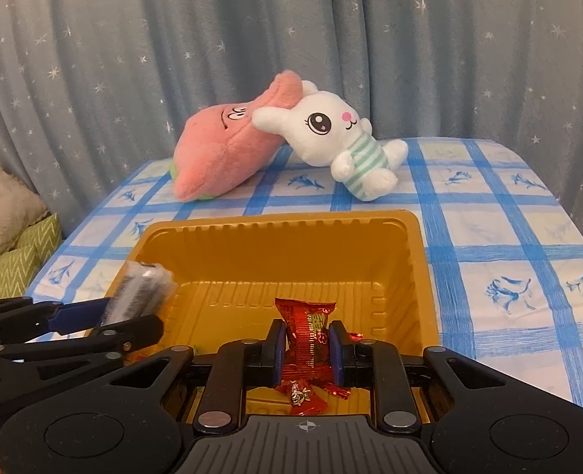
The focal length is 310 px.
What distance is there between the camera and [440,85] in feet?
1.62

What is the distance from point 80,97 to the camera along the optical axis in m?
0.63

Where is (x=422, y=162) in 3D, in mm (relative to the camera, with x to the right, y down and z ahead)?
(206, -119, 461)

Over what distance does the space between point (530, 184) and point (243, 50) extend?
0.60m

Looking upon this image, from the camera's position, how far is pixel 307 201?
0.42 meters

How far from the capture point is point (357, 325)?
25.6 centimetres

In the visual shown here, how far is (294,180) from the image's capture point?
0.47 meters

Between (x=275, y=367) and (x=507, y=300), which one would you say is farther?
(x=507, y=300)

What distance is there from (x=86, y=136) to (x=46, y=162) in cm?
27.2

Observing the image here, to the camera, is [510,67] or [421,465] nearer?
[421,465]

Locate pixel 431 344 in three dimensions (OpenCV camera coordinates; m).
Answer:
(0.082, 0.062, 0.165)

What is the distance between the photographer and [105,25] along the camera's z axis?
506 mm

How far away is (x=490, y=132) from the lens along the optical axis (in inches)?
21.60

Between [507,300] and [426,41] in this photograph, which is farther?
[426,41]

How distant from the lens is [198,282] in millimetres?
328

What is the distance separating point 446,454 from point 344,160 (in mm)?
341

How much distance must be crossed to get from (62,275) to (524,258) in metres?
0.61
